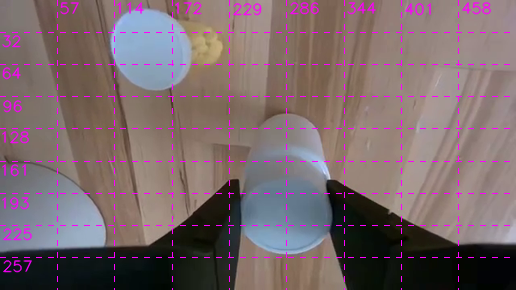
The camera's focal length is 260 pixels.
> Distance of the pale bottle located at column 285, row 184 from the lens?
9 cm
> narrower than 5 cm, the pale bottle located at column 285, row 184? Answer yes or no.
yes
